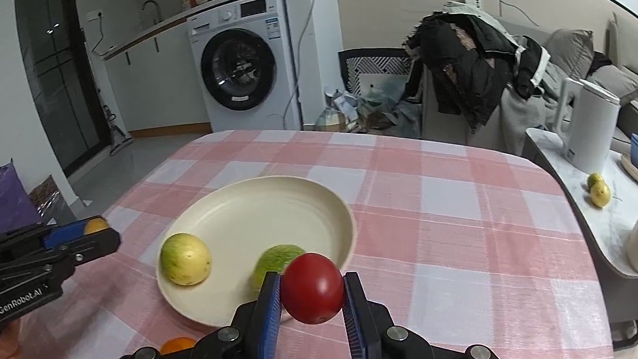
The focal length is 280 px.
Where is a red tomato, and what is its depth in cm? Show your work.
Position in the image: (311, 284)
Edges: (312, 252), (312, 324)
Size in pixels = 324 - 252 = 72 px
Actual size ≈ 2.9 cm
Depth = focal length · actual size / size in pixels = 280 · 2.9 / 72 = 11.3 cm
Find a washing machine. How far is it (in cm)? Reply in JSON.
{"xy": [241, 41], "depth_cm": 120.1}
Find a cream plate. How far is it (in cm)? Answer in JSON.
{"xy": [243, 218], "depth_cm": 30.7}
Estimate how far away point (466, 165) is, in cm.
34.9
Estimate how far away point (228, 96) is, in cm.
143.3
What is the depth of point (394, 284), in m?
0.223
